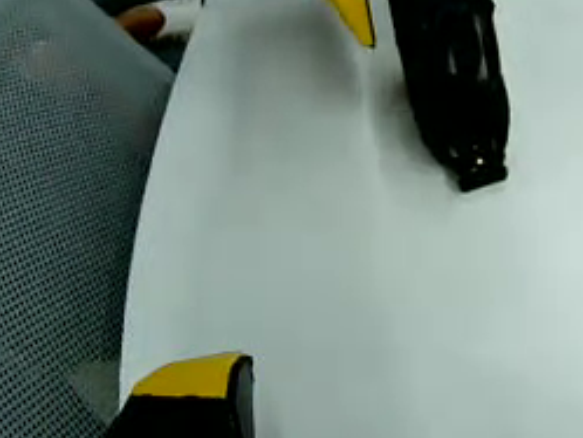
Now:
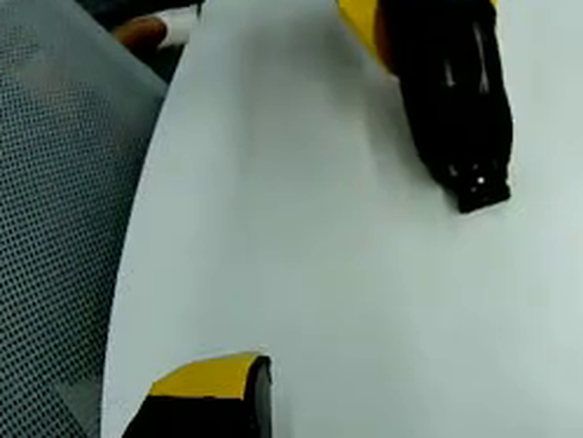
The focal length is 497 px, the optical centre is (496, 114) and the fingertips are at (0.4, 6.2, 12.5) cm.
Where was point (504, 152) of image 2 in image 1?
[501, 134]
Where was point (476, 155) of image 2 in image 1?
[475, 137]
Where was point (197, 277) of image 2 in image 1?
[209, 259]
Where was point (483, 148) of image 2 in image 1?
[482, 131]
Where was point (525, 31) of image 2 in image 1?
[523, 21]
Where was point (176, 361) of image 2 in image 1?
[159, 361]
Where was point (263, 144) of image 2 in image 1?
[267, 131]
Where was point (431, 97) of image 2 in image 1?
[435, 83]
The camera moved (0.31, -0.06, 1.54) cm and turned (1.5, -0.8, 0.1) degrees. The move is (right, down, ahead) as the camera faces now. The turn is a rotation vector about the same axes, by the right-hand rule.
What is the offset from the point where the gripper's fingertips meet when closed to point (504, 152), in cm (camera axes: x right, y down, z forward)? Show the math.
Match in image 1: (501, 134)
Lens distortion: small
With the camera's turn undone = (501, 134) rotated by (-1.5, 0.8, -0.1) degrees = (508, 147)
Disparity in y = 147 − 152 = -5 px, too small to triangulate
Depth by eye ≈ 21.4 cm
Right of the camera = (x − centre x) × depth / focal length = (504 − 496) × 21.4 / 497 = 0.3 cm
Down from the camera = (y − centre y) × depth / focal length = (152 − 114) × 21.4 / 497 = 1.6 cm
From the fingertips = (right, down, depth) − fingertips = (0.3, 1.6, 21.4) − (0.4, 6.2, 12.5) = (-0.1, -4.6, 8.9) cm
Is that point where the fingertips would close? no
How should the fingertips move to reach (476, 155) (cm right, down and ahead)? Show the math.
Match in image 1: (475, 137)
Lens distortion: small
With the camera's turn undone = (475, 137) rotated by (-1.5, 0.8, -0.1) degrees = (482, 150)
Disparity in x = 482 − 476 = 6 px, too small to triangulate
Depth by eye ≈ 21.1 cm
Right of the camera = (x − centre x) × depth / focal length = (476 − 496) × 21.1 / 497 = -0.8 cm
Down from the camera = (y − centre y) × depth / focal length = (155 − 114) × 21.1 / 497 = 1.7 cm
From the fingertips = (right, down, depth) − fingertips = (-0.8, 1.7, 21.1) − (0.4, 6.2, 12.5) = (-1.2, -4.5, 8.6) cm
Is that point where the fingertips would close? no
